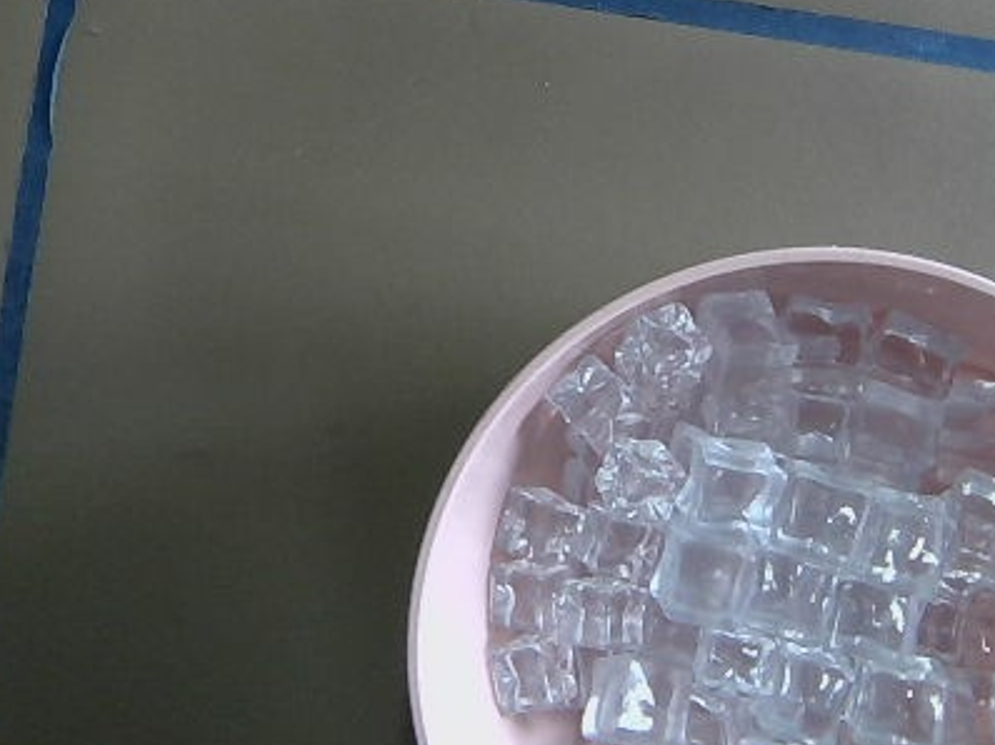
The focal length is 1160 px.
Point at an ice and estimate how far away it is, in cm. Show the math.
Location: (528, 671)
Edges: (490, 678), (574, 670)
Size in pixels = √((574 − 490)² + (678 − 670)²) = 84 px
Physical size ≈ 2.4 cm
Depth = focal length × physical size / size in pixels = 1160 × 2.4 / 84 = 33.1 cm
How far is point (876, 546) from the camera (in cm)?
32.0
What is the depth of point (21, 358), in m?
0.392
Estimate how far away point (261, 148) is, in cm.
38.4
